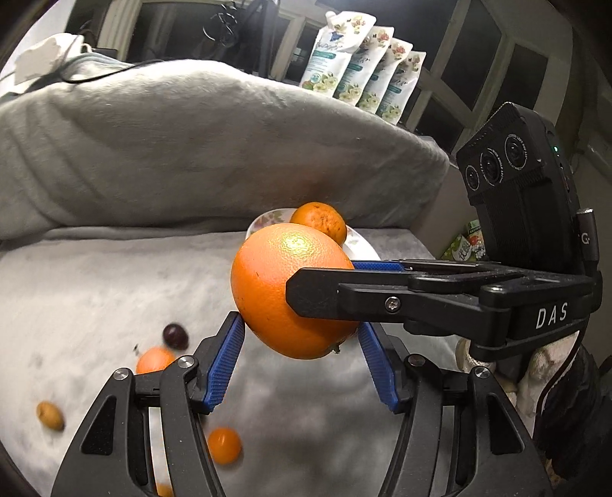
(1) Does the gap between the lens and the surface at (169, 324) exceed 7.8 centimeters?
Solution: yes
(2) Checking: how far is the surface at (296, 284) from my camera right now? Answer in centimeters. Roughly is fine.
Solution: 9 centimeters
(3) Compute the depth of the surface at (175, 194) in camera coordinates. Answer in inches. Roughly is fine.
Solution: 9 inches
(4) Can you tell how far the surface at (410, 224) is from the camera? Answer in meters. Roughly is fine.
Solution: 0.48 meters
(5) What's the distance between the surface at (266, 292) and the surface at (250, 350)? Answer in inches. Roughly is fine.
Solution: 5 inches
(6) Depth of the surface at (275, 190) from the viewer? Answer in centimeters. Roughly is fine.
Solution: 29 centimeters
